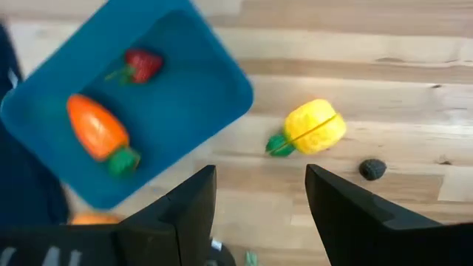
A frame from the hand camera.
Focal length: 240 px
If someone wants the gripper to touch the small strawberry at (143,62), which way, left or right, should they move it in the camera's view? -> left
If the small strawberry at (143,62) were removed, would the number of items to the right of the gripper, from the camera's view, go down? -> no
